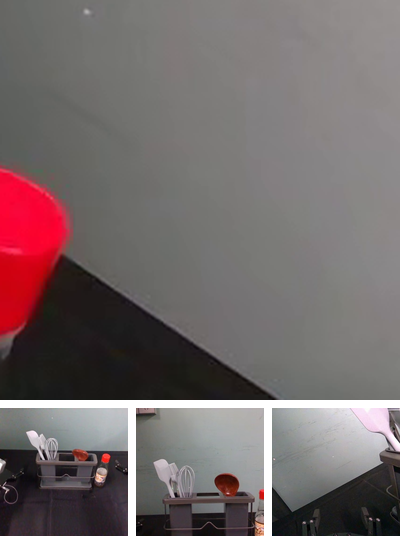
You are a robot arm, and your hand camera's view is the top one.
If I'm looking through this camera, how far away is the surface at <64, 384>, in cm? 36.9 cm
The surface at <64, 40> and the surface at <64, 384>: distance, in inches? 17.7 in
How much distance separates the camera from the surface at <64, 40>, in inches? 29.1 in
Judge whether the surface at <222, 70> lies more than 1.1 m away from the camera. No
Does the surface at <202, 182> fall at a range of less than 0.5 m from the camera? No
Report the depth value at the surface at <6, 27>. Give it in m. 0.755 m
